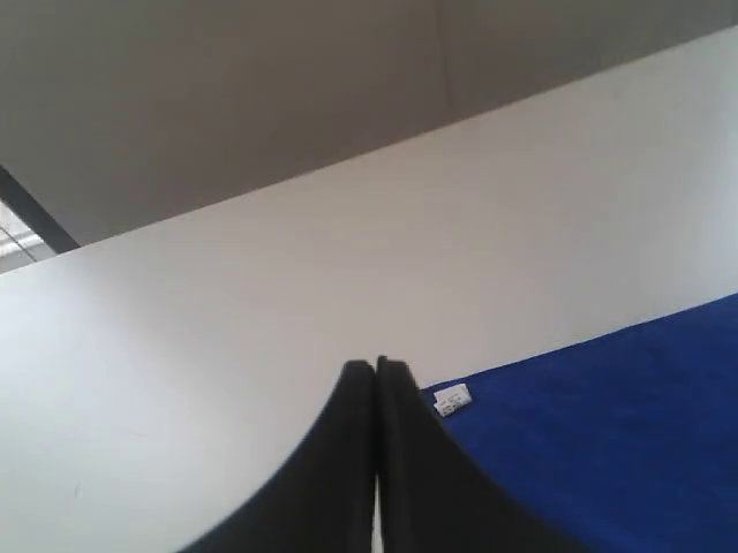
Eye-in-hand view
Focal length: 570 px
The actual distance between point (63, 350) and point (396, 506) is close to 23 inches.
The distance between the camera and point (464, 429) comes out to 17 inches.
Point (560, 482) sits deeper in the scene than point (360, 505), by 13 inches.
In this image, the depth of point (509, 113) is roughly 26 inches.
The estimated depth of point (600, 348) from the camera is 17 inches.
